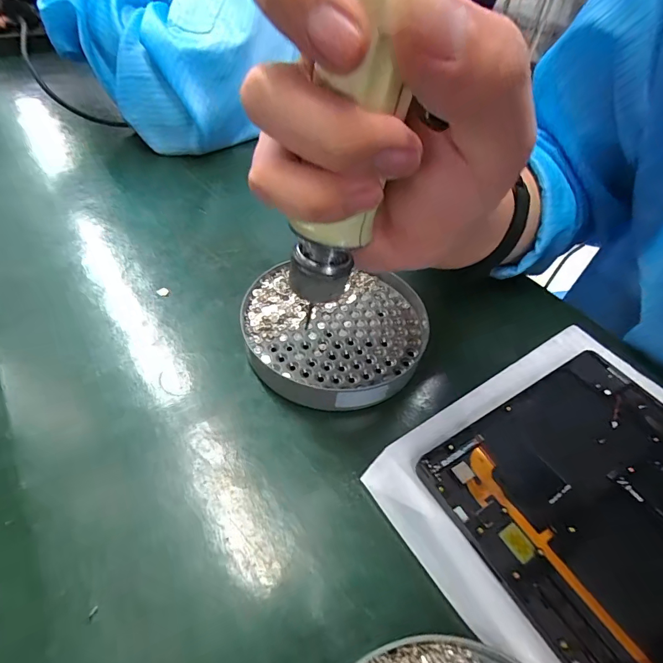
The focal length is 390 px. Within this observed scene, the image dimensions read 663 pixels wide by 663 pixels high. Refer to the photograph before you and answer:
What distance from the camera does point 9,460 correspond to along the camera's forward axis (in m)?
0.190

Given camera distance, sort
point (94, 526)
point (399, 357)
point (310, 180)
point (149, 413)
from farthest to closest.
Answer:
point (399, 357)
point (149, 413)
point (94, 526)
point (310, 180)

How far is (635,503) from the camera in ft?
0.644

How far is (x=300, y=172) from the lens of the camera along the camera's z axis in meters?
0.127

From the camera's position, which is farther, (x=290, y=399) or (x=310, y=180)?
(x=290, y=399)

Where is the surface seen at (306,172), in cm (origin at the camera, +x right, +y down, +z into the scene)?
(-0.8, -5.1, 12.6)

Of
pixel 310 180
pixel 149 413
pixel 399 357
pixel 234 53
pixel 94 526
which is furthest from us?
pixel 234 53

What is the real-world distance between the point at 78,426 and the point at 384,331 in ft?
0.586

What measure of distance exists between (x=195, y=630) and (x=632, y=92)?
33.5cm

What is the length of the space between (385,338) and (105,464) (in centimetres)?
16.6

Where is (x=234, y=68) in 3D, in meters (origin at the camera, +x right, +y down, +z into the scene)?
(-0.091, -0.249, 0.373)

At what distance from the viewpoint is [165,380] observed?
228mm

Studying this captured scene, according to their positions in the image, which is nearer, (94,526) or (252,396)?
(94,526)

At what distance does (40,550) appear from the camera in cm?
16.5

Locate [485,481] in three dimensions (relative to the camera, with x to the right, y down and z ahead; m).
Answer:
(0.077, 0.075, 0.197)

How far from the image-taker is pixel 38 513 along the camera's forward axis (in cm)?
17.4

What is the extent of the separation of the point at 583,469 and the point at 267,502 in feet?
0.542

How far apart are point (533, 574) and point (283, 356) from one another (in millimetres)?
160

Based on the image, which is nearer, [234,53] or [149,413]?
[149,413]

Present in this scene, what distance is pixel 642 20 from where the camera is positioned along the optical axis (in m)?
0.196

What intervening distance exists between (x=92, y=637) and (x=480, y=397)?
0.211 meters

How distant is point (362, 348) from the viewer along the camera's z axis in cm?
24.2

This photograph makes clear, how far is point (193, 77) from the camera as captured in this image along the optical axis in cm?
35.6
